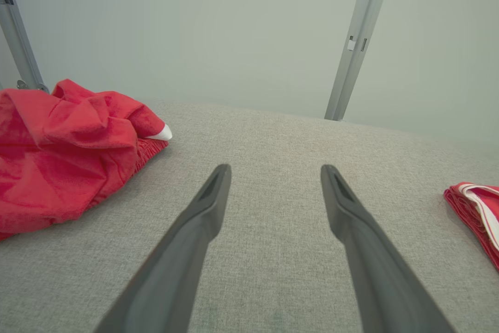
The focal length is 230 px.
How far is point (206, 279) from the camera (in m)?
0.175
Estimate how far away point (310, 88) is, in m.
0.732
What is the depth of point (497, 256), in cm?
21.4
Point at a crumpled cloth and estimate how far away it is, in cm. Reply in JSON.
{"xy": [51, 152], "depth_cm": 16.9}
